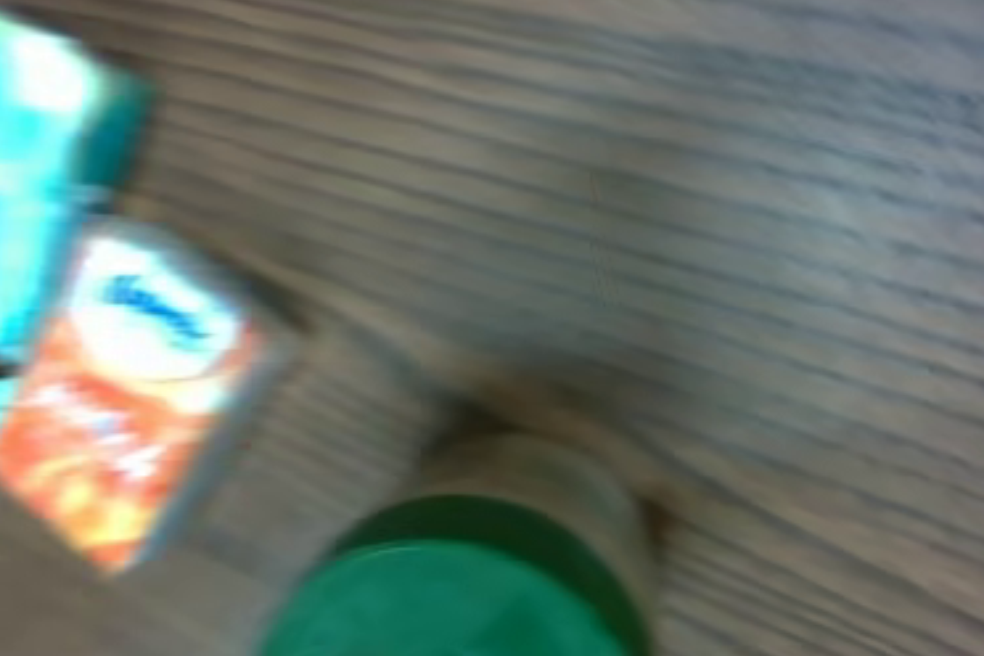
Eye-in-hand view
Q: If this photo were rotated 180 degrees, would the small teal packet at pixel x=11, y=115 end up to the right or left of the orange packet at pixel x=160, y=353?
1) left
2) right
A: 2
Q: Suppose a sheet of paper hides the photo's right half. Would most of the small teal packet at pixel x=11, y=115 be hidden?
1) yes
2) no
A: 2
Q: One statement says the orange packet at pixel x=160, y=353 is right of the image centre; another says it is left. Which should be accepted, the second or the first?
1) the first
2) the second
A: 2
